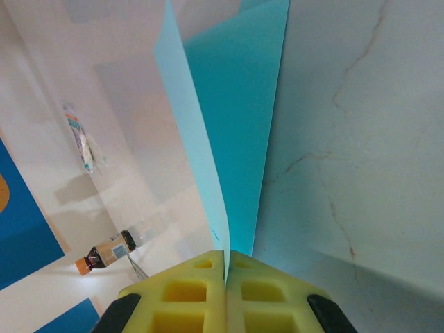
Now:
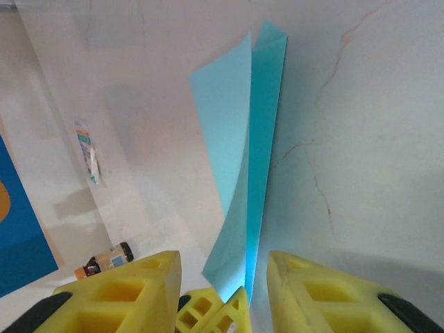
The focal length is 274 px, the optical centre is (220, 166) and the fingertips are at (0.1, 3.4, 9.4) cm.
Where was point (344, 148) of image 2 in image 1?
[381, 170]
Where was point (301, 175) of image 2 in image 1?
[311, 197]
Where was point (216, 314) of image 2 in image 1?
out of view
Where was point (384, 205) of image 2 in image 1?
out of view
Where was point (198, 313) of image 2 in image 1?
out of view
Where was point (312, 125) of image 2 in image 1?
[329, 130]
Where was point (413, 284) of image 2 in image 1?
out of view
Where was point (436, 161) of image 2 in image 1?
out of view
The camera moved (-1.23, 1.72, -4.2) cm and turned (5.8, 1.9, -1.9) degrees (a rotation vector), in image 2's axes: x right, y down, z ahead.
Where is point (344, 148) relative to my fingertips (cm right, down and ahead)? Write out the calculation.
Same point in image 1: (381, 170)
Lens distortion: small
Without the rotation = (381, 170) rotated by (-5.8, -1.9, 1.9) degrees = (369, 203)
Disparity in y = 203 − 148 = 55 px
Pixels from centre = 203 − 166 = 37 px
Depth = (focal length × move down − pixels from centre × move ahead) ÷ disparity = (274 × 1.72 − 37 × (-4.2)) ÷ 55 = (471.28 − (-155.4)) ÷ 55 = 626.68 ÷ 55 = 11.4 cm
Right of the camera = (x − centre x) × depth ÷ focal length = (344 − 220) × 11.4 ÷ 274 = 5.2 cm
Down from the camera = (y − centre y) × depth ÷ focal length = (148 − 166) × 11.4 ÷ 274 = -0.7 cm
Offset = (right, down, depth) − fingertips = (5.2, -0.7, 11.4) − (0.1, 3.4, 9.4) = (5.1, -4.1, 2.0) cm
Would closing now pinch that exact spot? no
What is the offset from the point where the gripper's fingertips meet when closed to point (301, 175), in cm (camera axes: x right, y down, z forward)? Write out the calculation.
Same point in image 1: (311, 197)
Lens distortion: small
Without the rotation = (311, 197) rotated by (-5.8, -1.9, 1.9) degrees = (301, 228)
Disparity in y = 228 − 175 = 53 px
Pixels from centre = 228 − 166 = 62 px
Depth = (focal length × move down − pixels from centre × move ahead) ÷ disparity = (274 × 1.72 − 62 × (-4.2)) ÷ 53 = (471.28 − (-260.4)) ÷ 53 = 731.68 ÷ 53 = 13.8 cm
Right of the camera = (x − centre x) × depth ÷ focal length = (301 − 220) × 13.8 ÷ 274 = 4.1 cm
Down from the camera = (y − centre y) × depth ÷ focal length = (175 − 166) × 13.8 ÷ 274 = 0.5 cm
Offset = (right, down, depth) − fingertips = (4.1, 0.5, 13.8) − (0.1, 3.4, 9.4) = (4.0, -2.9, 4.4) cm
Would closing now pinch that exact spot? no
